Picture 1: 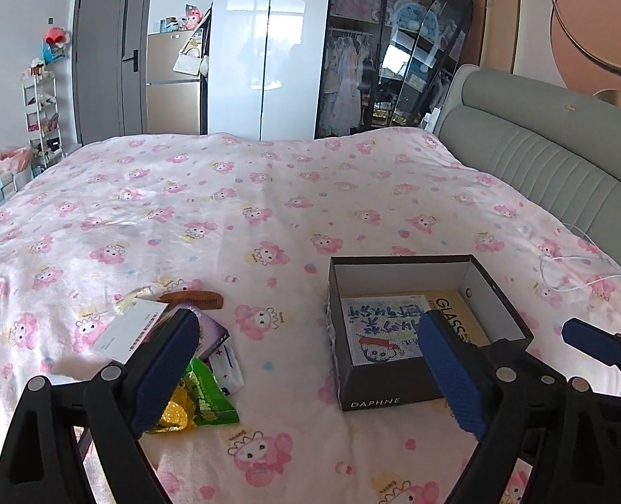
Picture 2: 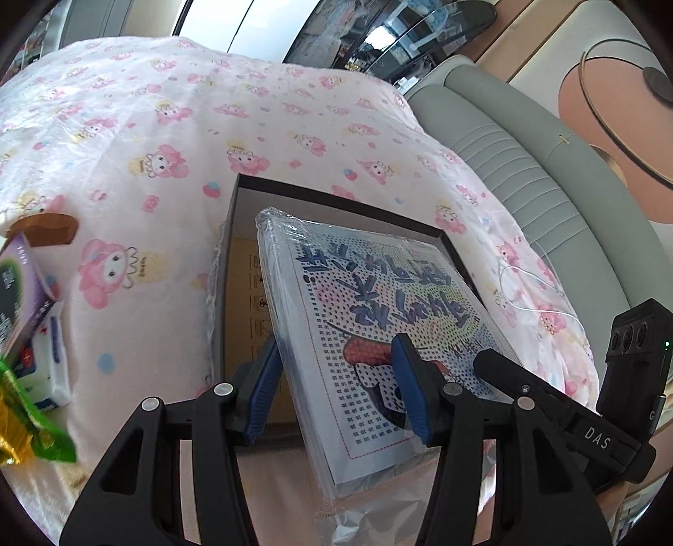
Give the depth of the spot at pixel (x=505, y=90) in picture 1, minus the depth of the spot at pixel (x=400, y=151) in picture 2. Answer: 13.1 in.
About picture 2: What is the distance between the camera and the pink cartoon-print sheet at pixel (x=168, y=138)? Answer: 12.8 in.
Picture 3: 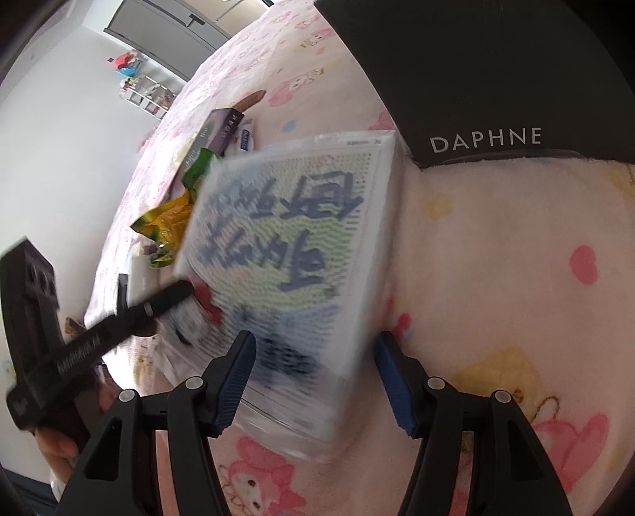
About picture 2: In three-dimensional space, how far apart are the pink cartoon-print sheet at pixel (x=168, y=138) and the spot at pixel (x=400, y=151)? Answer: 21.6 in.
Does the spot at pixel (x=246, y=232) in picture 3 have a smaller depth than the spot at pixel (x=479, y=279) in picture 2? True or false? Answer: True.
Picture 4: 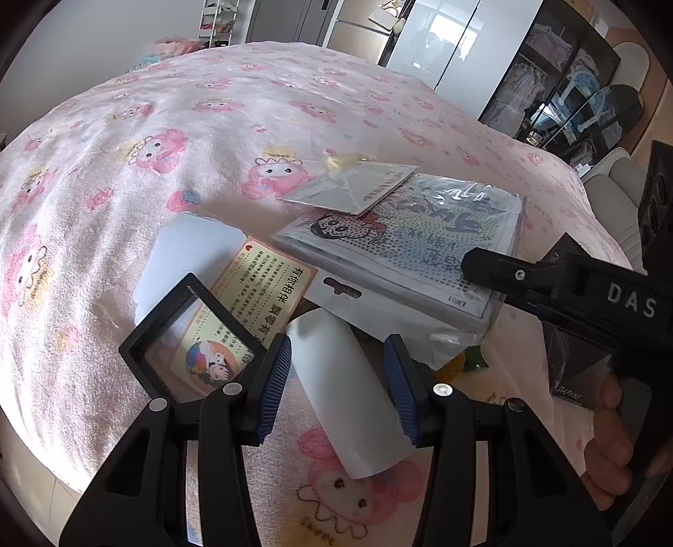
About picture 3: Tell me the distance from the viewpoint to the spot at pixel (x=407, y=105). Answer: 3.8 in.
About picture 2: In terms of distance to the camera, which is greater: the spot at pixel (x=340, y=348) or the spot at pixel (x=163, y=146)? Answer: The spot at pixel (x=163, y=146).
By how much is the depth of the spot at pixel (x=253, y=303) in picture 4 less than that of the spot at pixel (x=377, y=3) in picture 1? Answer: 55.3 in.
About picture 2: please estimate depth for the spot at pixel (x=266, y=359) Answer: 3.8 in.
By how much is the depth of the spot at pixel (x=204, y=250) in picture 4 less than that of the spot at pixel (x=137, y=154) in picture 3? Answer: 62.9 in.
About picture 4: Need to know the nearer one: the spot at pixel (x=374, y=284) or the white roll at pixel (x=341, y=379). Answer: The white roll at pixel (x=341, y=379).
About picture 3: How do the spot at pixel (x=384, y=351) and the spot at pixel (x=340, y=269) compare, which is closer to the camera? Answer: The spot at pixel (x=384, y=351).
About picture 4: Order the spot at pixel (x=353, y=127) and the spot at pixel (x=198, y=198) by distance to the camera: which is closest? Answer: The spot at pixel (x=198, y=198).
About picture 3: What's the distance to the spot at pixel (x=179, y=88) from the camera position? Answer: 77.1 in.
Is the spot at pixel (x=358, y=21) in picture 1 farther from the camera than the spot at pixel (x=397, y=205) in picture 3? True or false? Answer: True.
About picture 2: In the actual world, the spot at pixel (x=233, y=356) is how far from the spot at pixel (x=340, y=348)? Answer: 5.6 in.
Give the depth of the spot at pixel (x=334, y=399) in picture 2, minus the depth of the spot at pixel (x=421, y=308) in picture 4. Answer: -1.6 in.
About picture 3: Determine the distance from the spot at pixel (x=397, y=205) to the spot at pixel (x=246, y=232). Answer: 3.9 in.
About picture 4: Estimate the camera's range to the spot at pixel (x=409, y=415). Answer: 2.8 in.
